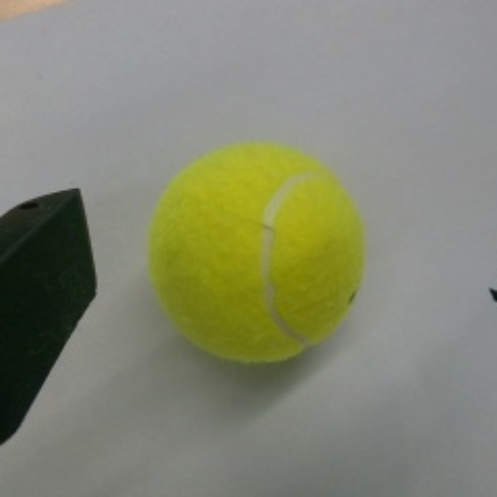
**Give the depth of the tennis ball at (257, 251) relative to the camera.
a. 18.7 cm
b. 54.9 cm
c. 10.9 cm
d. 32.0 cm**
c

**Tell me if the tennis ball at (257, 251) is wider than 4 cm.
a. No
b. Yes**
b

